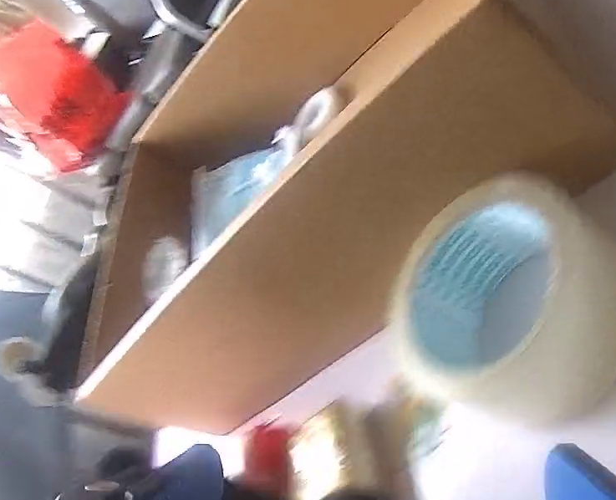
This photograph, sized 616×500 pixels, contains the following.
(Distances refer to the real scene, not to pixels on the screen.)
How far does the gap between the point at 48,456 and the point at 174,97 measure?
44.86 inches

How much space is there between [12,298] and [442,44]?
1.492 meters

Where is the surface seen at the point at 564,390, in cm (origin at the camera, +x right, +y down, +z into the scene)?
(10.2, 5.6, 23.2)

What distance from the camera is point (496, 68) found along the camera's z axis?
0.236 metres

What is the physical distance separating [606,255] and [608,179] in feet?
0.206

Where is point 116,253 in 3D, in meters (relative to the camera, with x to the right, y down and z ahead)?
(-0.170, 0.001, 0.538)

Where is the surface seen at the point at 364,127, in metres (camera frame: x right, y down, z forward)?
(0.023, -0.052, 0.262)

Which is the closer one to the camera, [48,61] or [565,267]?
[565,267]

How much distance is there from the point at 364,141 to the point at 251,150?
373 mm

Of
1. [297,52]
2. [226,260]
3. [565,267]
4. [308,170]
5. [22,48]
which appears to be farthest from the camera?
[22,48]

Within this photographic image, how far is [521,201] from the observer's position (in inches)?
9.96

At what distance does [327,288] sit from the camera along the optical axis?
346 mm

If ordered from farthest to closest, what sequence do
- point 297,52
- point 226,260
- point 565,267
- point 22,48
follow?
point 22,48 > point 297,52 > point 226,260 > point 565,267

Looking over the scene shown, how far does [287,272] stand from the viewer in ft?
1.096

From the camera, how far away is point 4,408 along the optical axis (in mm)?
1367

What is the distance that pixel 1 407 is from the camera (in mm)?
1362

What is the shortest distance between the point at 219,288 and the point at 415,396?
123 mm

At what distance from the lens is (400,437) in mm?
328

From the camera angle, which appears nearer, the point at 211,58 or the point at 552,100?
the point at 552,100

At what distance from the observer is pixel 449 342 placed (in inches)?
11.61

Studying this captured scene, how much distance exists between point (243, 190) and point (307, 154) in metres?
0.285

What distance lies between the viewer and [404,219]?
30.5cm

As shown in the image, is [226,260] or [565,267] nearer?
[565,267]
